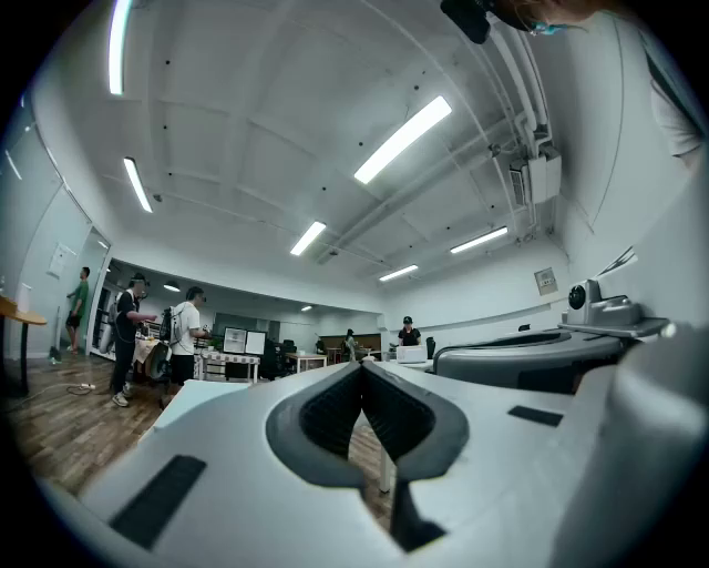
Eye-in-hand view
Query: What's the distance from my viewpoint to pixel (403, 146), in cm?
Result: 136.0 cm
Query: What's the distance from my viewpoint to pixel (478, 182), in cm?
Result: 222.0 cm
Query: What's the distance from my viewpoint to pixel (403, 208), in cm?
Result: 278.2 cm
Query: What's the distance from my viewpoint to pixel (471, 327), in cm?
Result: 380.4 cm
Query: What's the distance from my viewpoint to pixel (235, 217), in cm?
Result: 326.1 cm
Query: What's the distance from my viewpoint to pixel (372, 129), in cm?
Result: 175.6 cm
